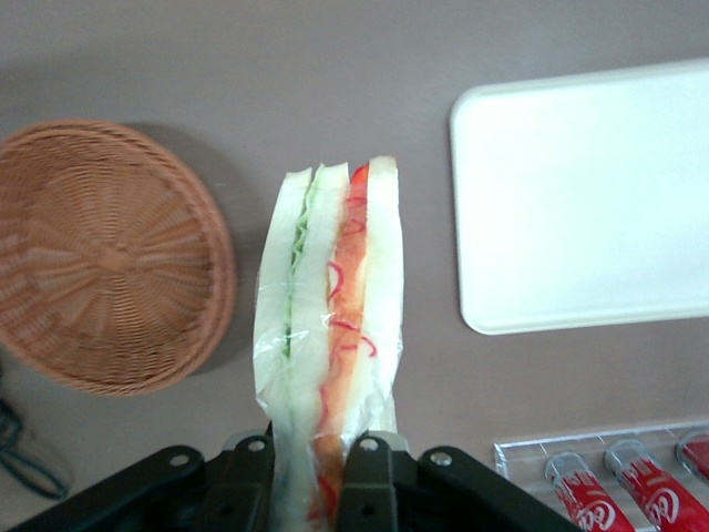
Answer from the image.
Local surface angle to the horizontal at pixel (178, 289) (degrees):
4 deg
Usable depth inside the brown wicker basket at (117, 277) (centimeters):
4.3 cm
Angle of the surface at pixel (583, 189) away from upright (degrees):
89 deg
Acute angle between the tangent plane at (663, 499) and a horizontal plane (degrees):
71 deg
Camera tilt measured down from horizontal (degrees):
77 deg
